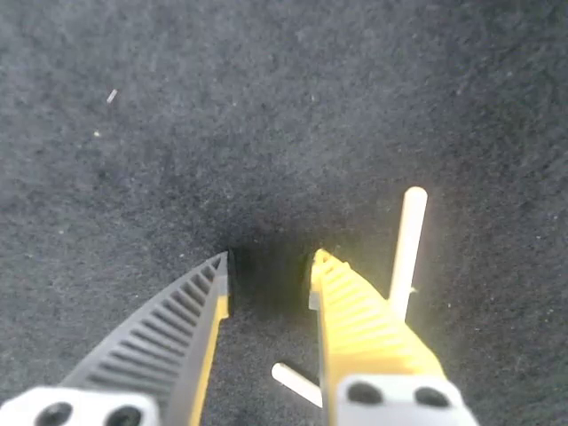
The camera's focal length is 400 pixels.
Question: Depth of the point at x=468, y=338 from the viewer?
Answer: Roughly 12.7cm from the viewpoint.

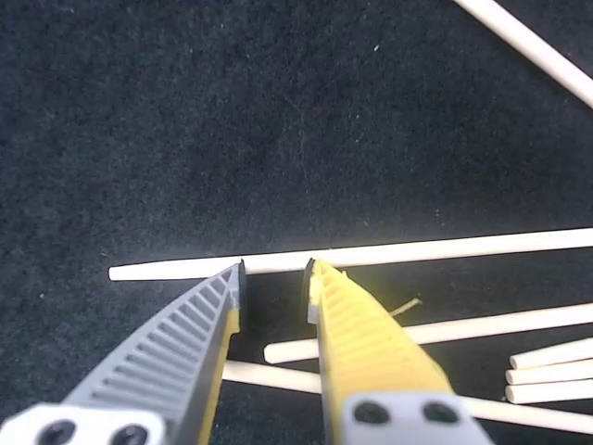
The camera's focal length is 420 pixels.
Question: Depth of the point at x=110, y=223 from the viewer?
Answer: Roughly 13.0cm from the viewpoint.

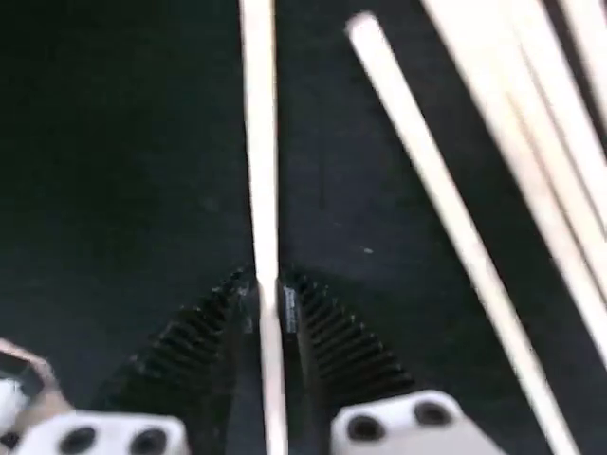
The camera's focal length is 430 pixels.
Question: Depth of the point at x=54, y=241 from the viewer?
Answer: Roughly 11.7cm from the viewpoint.

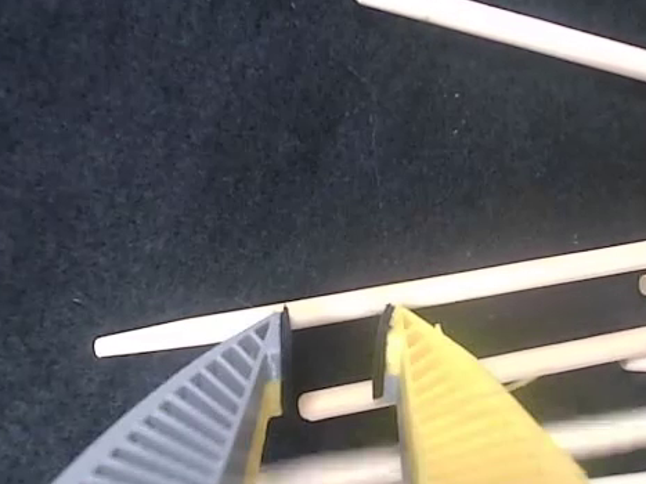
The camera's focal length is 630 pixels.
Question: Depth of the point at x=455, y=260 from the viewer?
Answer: Roughly 13.2cm from the viewpoint.

